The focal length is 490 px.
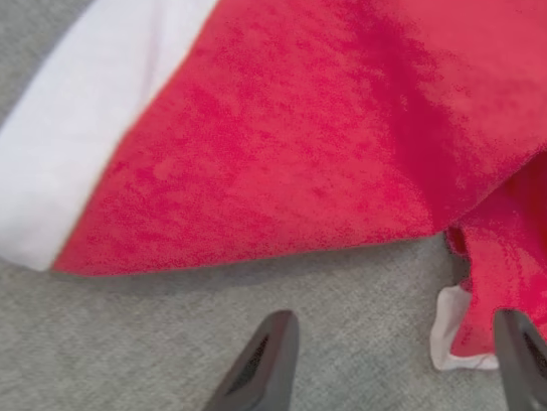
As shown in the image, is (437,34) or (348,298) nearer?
(437,34)

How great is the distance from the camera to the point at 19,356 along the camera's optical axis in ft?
0.464

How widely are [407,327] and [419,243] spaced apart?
27 mm

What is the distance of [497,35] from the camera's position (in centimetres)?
11.0

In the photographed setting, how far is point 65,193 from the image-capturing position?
0.122 m

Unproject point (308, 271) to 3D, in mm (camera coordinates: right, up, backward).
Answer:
(10, -19, -147)

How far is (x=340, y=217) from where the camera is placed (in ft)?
0.400

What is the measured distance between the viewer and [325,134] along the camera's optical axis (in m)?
0.124

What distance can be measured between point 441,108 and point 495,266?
47 millimetres

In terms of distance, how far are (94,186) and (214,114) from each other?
0.099 ft

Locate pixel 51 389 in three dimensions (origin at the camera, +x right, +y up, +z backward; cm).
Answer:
(-5.5, -4.7, -13.8)

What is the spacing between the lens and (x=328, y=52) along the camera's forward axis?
4.81 inches

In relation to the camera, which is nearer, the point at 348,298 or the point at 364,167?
the point at 364,167

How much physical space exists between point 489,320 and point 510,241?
0.025 metres

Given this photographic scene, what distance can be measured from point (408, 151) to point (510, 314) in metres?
0.048

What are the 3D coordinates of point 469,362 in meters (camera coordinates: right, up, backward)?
(0.053, -0.044, -0.129)

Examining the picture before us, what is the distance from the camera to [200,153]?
12.2 centimetres

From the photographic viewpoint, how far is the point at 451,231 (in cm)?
14.1

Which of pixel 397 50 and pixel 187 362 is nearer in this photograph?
pixel 397 50

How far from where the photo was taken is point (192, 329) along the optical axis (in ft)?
0.466

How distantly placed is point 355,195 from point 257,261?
40mm
